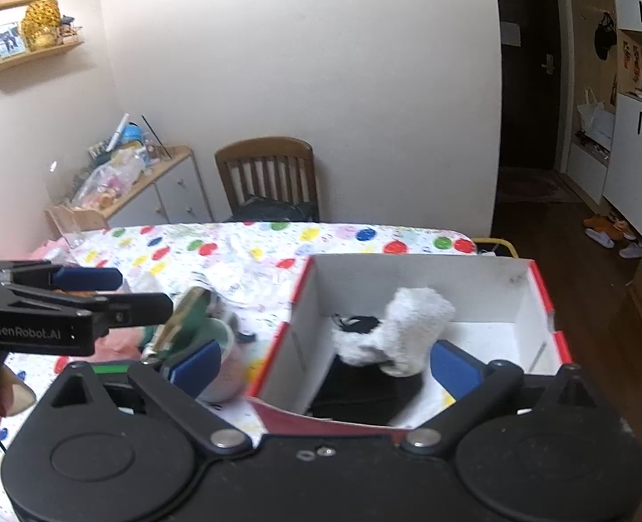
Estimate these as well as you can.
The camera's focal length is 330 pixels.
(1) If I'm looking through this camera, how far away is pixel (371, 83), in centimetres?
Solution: about 107 centimetres
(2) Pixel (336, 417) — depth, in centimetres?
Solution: about 32 centimetres
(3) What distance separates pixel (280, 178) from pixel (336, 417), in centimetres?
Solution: about 114 centimetres
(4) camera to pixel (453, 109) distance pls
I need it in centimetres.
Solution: about 106 centimetres
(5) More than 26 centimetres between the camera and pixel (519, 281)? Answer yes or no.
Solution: yes
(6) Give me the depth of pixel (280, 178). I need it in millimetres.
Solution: about 1330 millimetres
